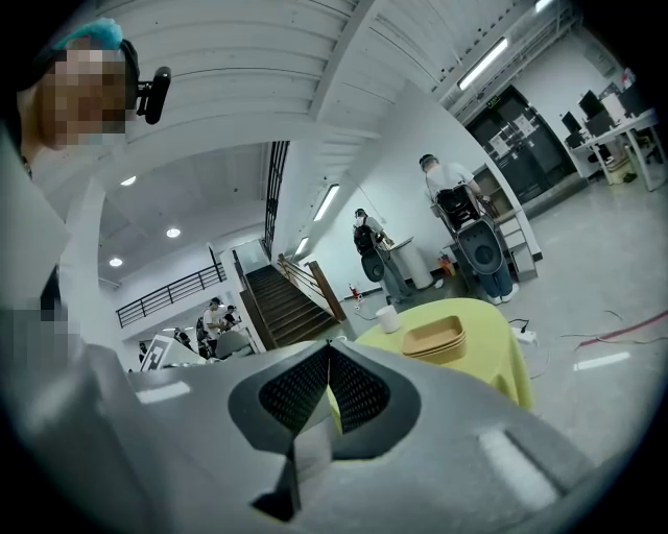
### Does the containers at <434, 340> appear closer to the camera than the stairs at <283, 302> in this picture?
yes

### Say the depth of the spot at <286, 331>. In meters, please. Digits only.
2.726

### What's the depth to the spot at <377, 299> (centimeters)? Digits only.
299.3

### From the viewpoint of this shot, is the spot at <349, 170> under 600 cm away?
yes

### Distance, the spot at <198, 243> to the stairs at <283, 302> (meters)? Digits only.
5.526

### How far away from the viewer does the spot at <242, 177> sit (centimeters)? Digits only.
483.8

